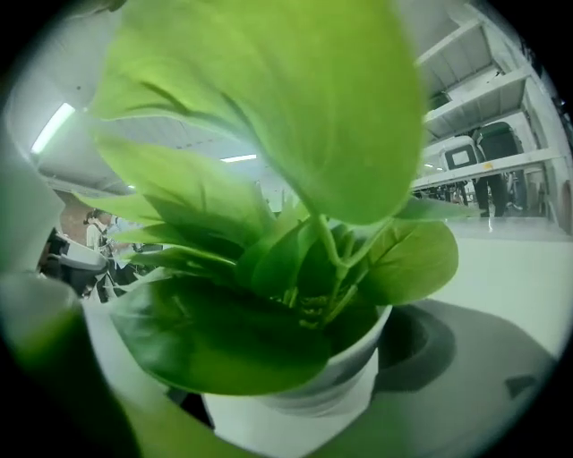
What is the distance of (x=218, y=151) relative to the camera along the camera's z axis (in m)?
2.715

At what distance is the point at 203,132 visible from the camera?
6.534 feet

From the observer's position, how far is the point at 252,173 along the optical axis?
171.54 inches
